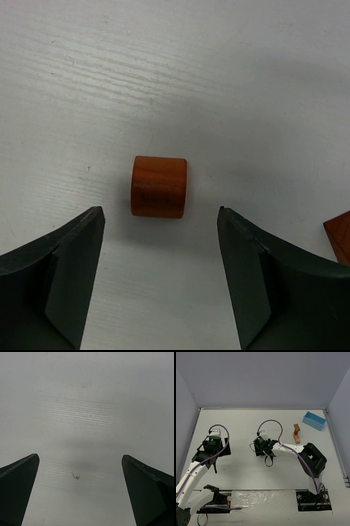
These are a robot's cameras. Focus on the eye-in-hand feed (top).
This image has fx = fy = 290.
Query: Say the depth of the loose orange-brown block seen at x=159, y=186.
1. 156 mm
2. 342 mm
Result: 1. 156 mm
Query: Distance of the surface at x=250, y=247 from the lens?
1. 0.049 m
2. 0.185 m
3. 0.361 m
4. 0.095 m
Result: 4. 0.095 m
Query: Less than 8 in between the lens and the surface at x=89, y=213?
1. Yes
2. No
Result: 1. Yes
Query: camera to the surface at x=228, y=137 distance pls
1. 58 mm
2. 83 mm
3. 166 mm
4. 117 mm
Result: 3. 166 mm
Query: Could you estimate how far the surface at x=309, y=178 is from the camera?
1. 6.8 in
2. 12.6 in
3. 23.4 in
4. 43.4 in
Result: 1. 6.8 in
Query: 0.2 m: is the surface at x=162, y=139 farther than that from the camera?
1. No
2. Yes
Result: 1. No
